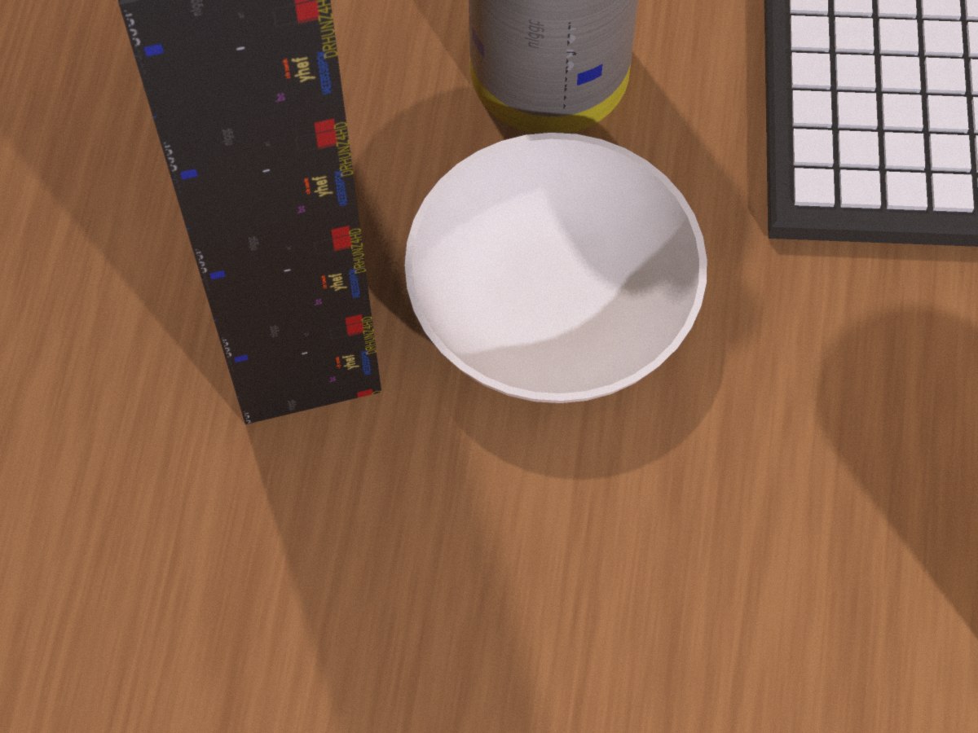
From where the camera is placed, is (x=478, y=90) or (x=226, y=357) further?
(x=478, y=90)

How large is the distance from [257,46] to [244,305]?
0.154 meters

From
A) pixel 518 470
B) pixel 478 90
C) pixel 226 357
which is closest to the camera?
pixel 226 357

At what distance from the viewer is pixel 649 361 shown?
2.490 feet

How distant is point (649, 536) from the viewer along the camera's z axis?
2.467 feet

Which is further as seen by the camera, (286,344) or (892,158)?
(892,158)

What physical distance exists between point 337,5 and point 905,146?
0.838ft

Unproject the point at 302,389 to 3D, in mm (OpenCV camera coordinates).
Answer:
(-73, 9, 756)

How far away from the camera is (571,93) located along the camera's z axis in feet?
2.623

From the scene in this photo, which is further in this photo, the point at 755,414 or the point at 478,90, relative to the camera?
the point at 478,90

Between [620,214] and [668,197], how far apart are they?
2.6cm

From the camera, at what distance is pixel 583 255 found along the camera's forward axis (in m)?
0.799

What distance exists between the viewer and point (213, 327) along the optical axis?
2.592 feet

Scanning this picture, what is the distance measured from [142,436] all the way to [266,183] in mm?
193

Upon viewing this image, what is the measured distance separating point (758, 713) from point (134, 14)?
362mm

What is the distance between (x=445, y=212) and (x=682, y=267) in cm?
9.9

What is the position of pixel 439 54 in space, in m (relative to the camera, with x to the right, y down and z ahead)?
(-0.022, -0.137, 0.845)

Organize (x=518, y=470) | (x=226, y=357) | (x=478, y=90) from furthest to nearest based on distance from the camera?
(x=478, y=90) → (x=518, y=470) → (x=226, y=357)

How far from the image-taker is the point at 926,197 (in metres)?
0.795

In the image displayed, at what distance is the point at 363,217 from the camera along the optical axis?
81.1 centimetres

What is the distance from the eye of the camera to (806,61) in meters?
0.823

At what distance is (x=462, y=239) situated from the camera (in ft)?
2.606

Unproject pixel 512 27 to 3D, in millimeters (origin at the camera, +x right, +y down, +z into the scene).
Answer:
(9, -134, 763)
